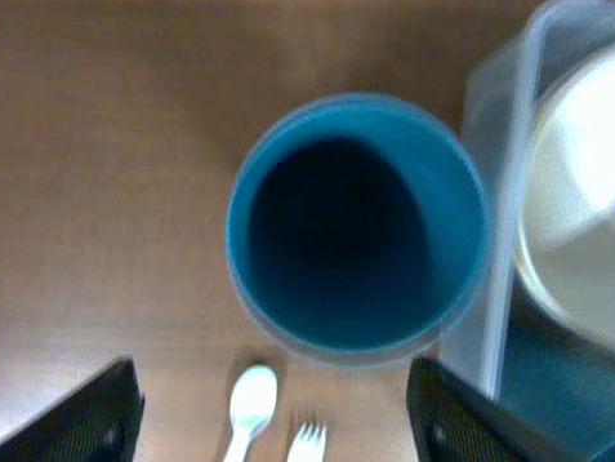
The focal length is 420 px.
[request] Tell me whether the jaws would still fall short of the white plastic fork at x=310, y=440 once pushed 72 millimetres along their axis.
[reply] Yes.
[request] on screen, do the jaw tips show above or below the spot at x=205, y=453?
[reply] Above.
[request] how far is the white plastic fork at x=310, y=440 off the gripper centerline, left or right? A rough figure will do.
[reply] Right: 25 millimetres.
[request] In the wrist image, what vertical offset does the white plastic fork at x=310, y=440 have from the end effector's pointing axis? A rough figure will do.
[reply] Down: 225 millimetres.
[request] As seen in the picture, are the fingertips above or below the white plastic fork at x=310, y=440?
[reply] Above.
